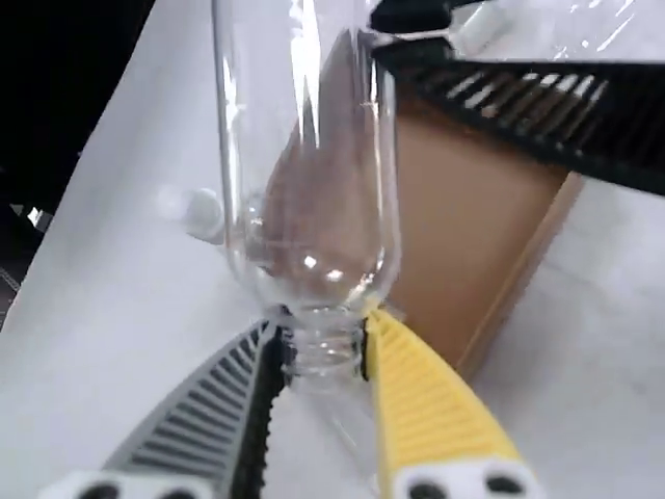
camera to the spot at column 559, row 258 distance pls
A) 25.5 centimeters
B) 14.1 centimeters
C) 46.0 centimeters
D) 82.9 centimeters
A) 25.5 centimeters
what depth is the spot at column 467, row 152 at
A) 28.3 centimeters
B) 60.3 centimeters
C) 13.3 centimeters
A) 28.3 centimeters
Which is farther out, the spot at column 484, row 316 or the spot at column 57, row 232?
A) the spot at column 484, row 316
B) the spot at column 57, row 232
B) the spot at column 57, row 232
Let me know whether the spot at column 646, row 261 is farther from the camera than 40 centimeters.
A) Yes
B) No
B) No
